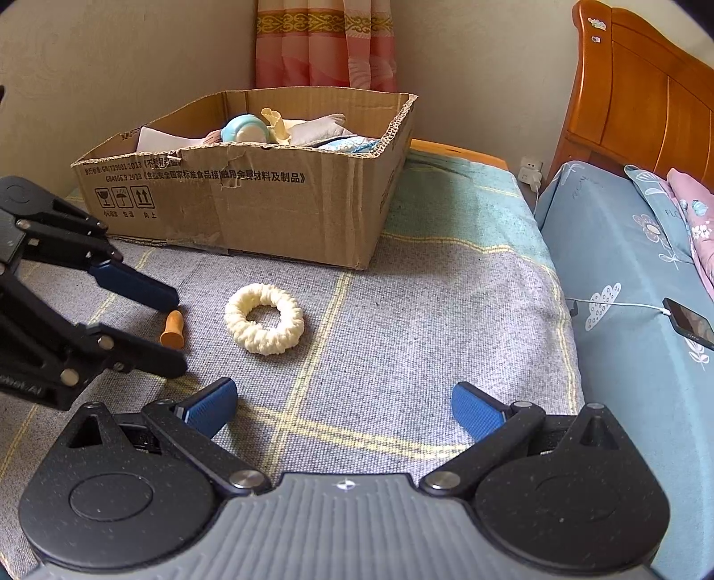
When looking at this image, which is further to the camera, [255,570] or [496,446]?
[496,446]

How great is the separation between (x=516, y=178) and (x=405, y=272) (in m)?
1.174

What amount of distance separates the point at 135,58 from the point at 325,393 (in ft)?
1.947

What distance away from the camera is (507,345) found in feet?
0.556

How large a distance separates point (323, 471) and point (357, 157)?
0.477 feet

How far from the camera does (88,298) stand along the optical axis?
19.3cm

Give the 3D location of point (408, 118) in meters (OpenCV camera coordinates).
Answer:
(0.053, -0.163, 0.251)

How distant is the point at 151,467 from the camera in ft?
0.171

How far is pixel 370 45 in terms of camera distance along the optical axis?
0.680 meters

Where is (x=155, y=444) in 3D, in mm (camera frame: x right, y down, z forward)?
(-54, 39, 77)

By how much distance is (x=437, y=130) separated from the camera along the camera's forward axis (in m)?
1.057

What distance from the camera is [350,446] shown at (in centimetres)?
13.6

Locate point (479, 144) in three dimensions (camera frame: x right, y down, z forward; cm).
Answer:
(48.7, -59.6, 105.3)

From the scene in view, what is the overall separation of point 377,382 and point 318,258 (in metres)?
0.087

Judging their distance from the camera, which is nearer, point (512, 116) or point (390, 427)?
point (390, 427)

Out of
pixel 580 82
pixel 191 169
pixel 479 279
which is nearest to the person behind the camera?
pixel 191 169

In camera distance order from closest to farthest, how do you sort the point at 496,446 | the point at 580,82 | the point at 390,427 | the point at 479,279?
the point at 496,446
the point at 390,427
the point at 479,279
the point at 580,82

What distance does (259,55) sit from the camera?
25.47 inches

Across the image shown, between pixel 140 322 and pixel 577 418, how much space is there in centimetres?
22.2

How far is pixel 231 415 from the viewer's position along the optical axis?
0.130 metres

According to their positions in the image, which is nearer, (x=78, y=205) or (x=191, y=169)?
(x=191, y=169)

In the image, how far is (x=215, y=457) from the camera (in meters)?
0.061

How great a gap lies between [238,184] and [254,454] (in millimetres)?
145
